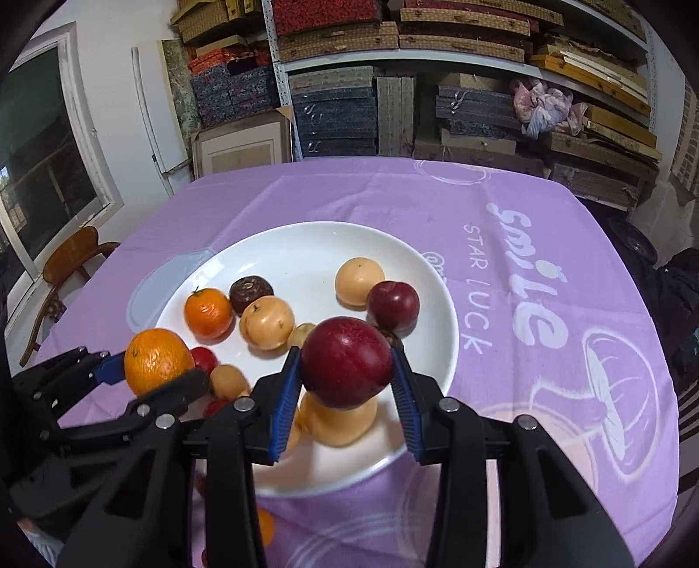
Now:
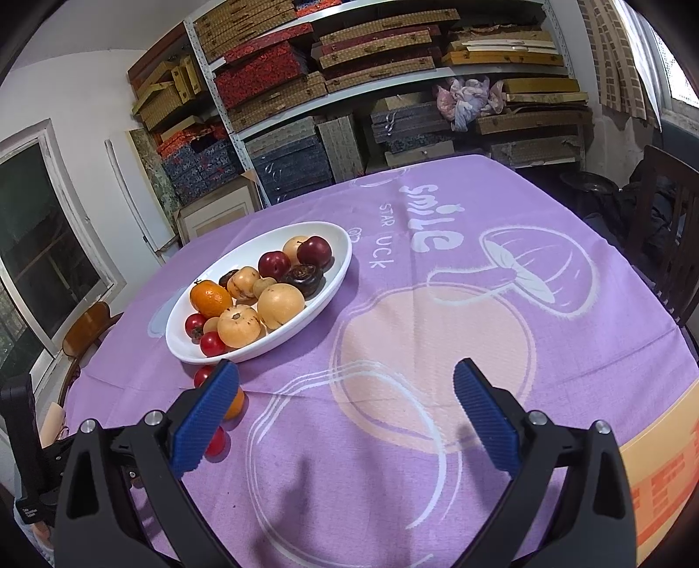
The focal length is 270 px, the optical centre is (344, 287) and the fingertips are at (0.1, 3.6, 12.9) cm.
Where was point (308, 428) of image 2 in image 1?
out of view
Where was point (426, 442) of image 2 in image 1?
out of view
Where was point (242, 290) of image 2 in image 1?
[260, 341]
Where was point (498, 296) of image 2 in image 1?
[587, 443]
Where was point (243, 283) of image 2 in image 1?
[264, 330]
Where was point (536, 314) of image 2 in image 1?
[606, 472]
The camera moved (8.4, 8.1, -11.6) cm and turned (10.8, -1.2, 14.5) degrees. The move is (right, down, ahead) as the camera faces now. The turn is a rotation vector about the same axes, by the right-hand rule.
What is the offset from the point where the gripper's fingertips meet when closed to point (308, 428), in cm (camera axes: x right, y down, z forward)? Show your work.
Match in image 1: out of view, so can't triangulate
Depth ≈ 17.0 cm
Right of the camera ≈ -2.6 cm
Down from the camera ≈ 9.9 cm
From the fingertips = (right, down, depth) − fingertips = (-2.6, 9.9, 17.0) − (0.1, 3.6, 12.9) = (-2.7, 6.3, 4.1) cm
Would the fingertips close on that exact spot? no
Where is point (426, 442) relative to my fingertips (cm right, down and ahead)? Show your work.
Match in image 1: out of view, so can't triangulate
Depth ≈ 13.7 cm
Right of the camera ≈ 4.9 cm
Down from the camera ≈ 9.3 cm
From the fingertips = (right, down, depth) − fingertips = (4.9, 9.3, 13.7) − (0.1, 3.6, 12.9) = (4.8, 5.7, 0.8) cm
Would the fingertips close on that exact spot? no
